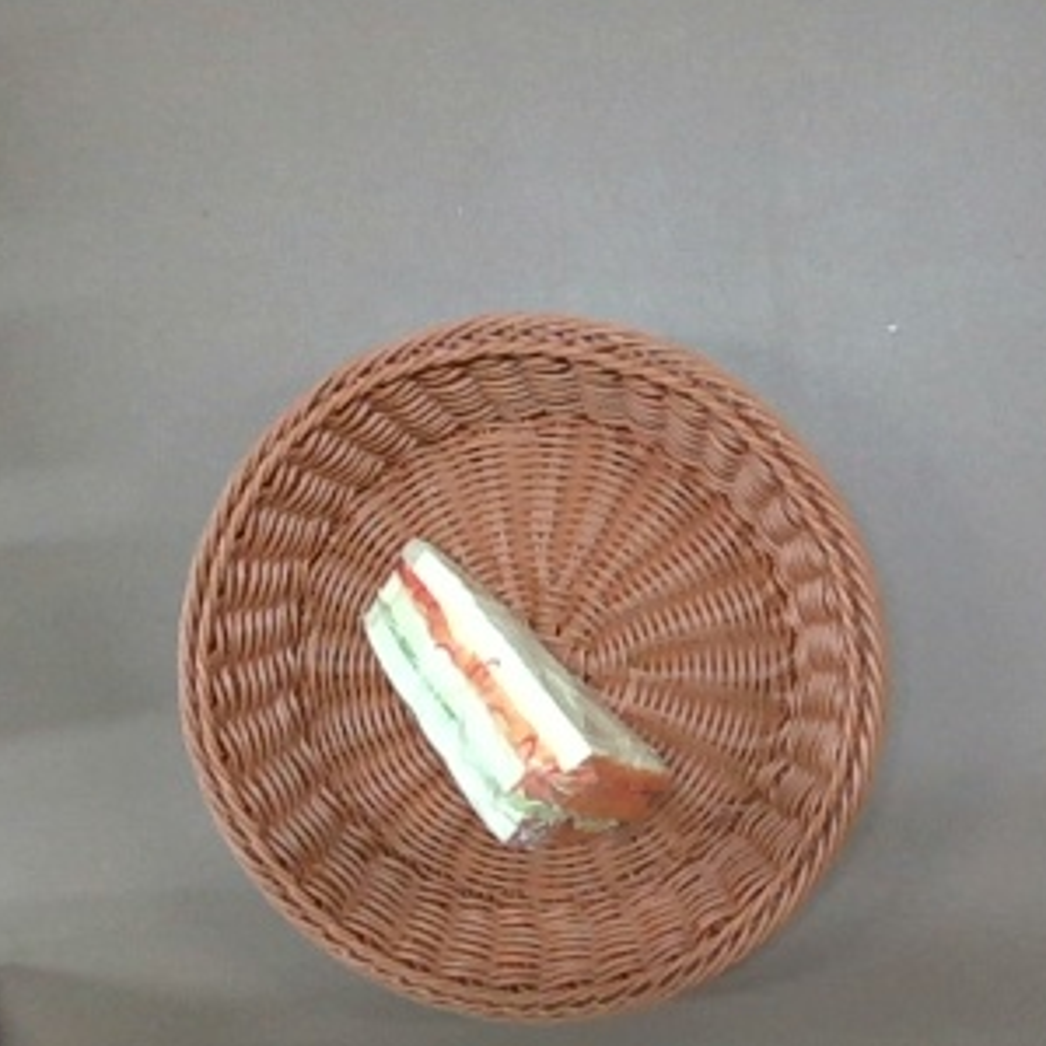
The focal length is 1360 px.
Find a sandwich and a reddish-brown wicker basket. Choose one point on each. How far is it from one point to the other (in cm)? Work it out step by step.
Sandwich: at (505, 697), depth ≈ 51.5 cm
Reddish-brown wicker basket: at (743, 509), depth ≈ 58.8 cm
Gap in the image plane ≈ 12.3 cm
Depth gap = 58.8 - 51.5 = 7.3 cm
Straight-line distance = √(gap in the image plane² + depth gap²) = √(12.3² + 7.3²) = 14.3 cm
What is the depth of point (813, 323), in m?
0.595
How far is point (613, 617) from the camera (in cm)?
59.8
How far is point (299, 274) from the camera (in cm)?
59.3
